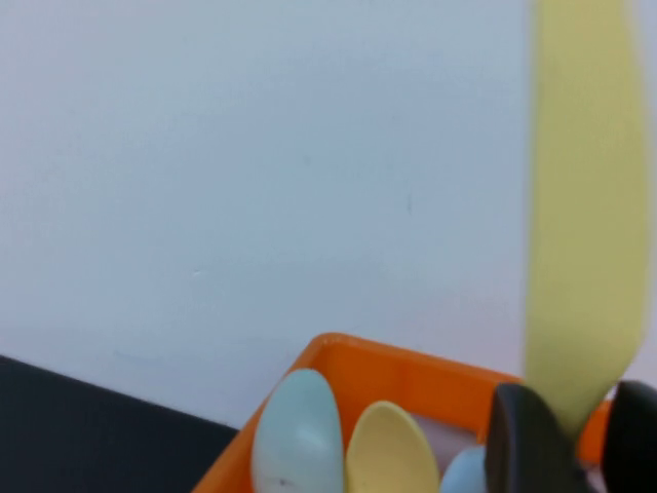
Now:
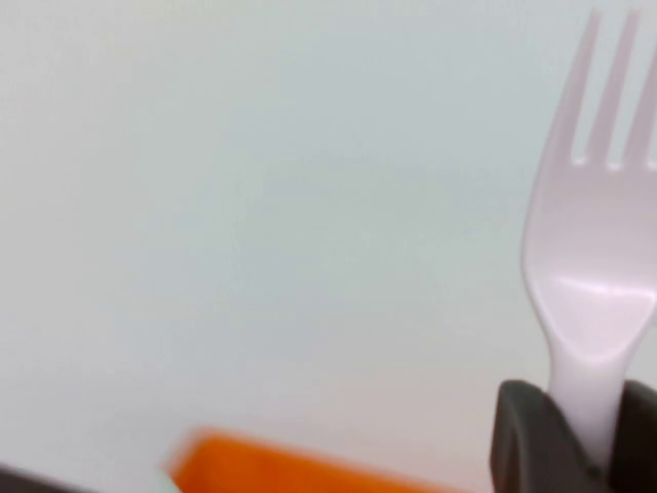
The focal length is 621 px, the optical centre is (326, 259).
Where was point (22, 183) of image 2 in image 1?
[74, 43]
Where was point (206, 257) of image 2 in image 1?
[287, 131]
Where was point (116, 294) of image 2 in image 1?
[179, 176]
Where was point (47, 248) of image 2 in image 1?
[102, 122]
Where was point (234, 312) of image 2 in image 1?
[316, 198]
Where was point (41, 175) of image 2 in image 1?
[97, 32]
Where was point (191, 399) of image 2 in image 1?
[259, 297]
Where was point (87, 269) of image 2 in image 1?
[147, 147]
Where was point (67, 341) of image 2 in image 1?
[122, 231]
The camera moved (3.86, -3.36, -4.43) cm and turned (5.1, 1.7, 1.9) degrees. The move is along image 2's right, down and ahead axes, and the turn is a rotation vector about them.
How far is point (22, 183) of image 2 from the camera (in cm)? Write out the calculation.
In image 1: (74, 43)
Lens distortion: small
With the camera's turn undone = (74, 43) rotated by (-5.1, -1.7, -1.9) degrees = (53, 110)
Shift in y = 110 - 183 = -73 px
Pixels from centre = 110 - 259 = -149 px
Depth = (focal length · move down - pixels from centre · move ahead) / shift = (621 · (-3.36) - (-149) · (-4.43)) / (-73) = (-2086.56 - 660.07) / (-73) = -2746.63 / (-73) = 37.6 cm
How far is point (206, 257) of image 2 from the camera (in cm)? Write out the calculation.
In image 1: (287, 131)
Lens distortion: small
With the camera's turn undone = (287, 131) rotated by (-5.1, -1.7, -1.9) degrees = (266, 189)
Shift in y = 189 - 257 = -68 px
Pixels from centre = 189 - 259 = -70 px
Depth = (focal length · move down - pixels from centre · move ahead) / shift = (621 · (-3.36) - (-70) · (-4.43)) / (-68) = (-2086.56 - 310.1) / (-68) = -2396.66 / (-68) = 35.2 cm
